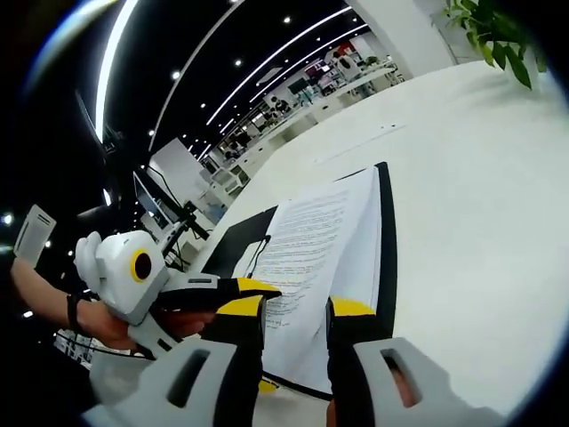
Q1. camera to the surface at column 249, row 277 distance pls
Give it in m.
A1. About 0.283 metres.

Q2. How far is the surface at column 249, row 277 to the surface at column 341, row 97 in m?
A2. roughly 2.576 metres

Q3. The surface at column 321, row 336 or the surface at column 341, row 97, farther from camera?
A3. Probably the surface at column 341, row 97.

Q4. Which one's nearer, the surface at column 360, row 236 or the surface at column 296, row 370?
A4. The surface at column 296, row 370 is nearer the lens.

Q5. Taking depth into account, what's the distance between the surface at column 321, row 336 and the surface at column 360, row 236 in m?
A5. approx 0.113 metres

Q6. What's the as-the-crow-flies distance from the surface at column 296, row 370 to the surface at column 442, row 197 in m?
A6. That's roughly 0.224 metres.

